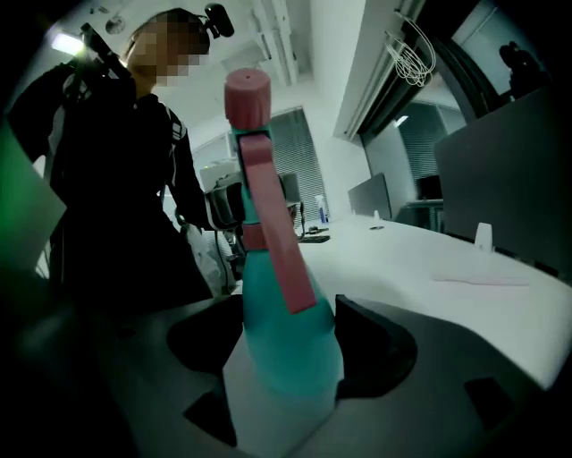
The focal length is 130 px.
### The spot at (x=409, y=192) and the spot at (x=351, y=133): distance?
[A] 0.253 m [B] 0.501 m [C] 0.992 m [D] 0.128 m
[C]

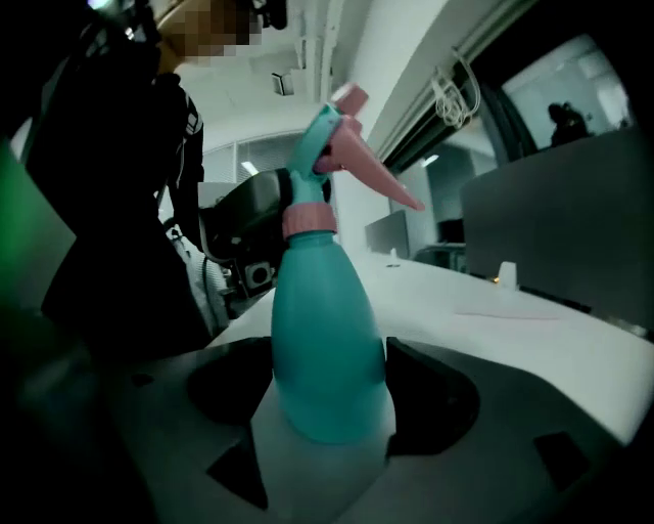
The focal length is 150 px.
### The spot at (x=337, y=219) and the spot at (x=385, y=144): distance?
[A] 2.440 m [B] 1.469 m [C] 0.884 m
[C]

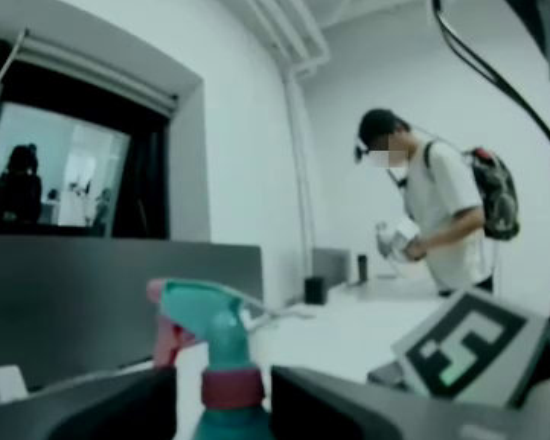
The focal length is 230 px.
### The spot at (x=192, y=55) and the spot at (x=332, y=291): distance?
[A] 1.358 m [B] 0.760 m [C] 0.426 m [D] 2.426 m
[A]

